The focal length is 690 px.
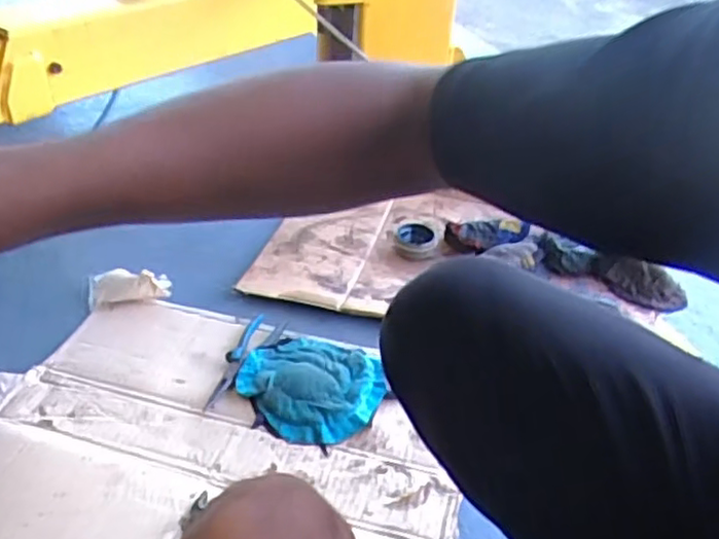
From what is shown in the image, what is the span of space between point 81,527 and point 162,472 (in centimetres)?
10.1

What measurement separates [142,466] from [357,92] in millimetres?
590

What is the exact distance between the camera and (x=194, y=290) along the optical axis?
3.559ft

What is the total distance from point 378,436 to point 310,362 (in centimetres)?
14.2

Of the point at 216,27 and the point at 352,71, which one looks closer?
the point at 352,71

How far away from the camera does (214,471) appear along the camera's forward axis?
2.674 feet

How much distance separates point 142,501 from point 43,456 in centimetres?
13.6

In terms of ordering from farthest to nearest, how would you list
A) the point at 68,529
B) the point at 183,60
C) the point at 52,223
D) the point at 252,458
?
1. the point at 183,60
2. the point at 252,458
3. the point at 68,529
4. the point at 52,223

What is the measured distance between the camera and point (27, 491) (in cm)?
77.7

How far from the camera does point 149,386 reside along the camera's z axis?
0.925 m

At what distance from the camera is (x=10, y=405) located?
87.0 cm

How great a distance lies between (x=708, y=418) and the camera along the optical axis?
473 mm

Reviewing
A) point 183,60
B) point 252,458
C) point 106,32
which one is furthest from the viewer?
point 183,60

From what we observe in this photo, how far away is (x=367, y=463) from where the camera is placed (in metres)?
0.837

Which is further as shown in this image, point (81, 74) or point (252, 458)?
point (81, 74)

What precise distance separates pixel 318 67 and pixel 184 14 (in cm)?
72.6

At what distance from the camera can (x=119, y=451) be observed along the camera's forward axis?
32.79 inches

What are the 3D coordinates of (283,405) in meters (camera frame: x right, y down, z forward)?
(-0.096, 0.172, 0.874)

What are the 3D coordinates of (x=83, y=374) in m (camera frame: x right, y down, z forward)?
(-0.372, 0.142, 0.932)

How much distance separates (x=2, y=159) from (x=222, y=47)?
89.6cm

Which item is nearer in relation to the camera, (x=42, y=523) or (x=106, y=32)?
(x=42, y=523)

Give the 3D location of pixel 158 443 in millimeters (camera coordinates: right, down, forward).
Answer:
(-245, 213, 843)

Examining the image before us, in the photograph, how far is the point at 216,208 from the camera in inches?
16.85
